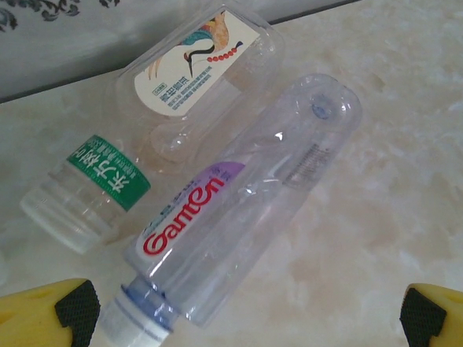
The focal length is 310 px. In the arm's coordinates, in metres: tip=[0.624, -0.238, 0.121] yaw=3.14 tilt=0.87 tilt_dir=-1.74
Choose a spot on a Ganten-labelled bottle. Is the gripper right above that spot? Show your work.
Ganten-labelled bottle: at (235, 205)
Going straight down, the gripper lands at: (223, 302)
Offset right in the picture ≈ 0.003 m
Offset up in the picture ≈ 0.046 m
Picture right, in the arm's axes = (cos(yaw), sin(yaw)) = (cos(3.14), sin(3.14)) = (-1.000, 0.002)
Picture up, in the arm's axes = (-sin(yaw), cos(yaw)) = (-0.002, -1.000)
Move = offset right × picture right + offset up × picture up = 0.003 × (-1.000, 0.002) + 0.046 × (-0.002, -1.000) = (-0.003, -0.046) m
New position = tip + move = (0.624, -0.238) + (-0.003, -0.046) = (0.621, -0.284) m
Distance to move = √((-0.003)² + (-0.046)²) = 0.046 m
Lined up (within 0.02 m)? 0.046 ≥ 0.02, so no
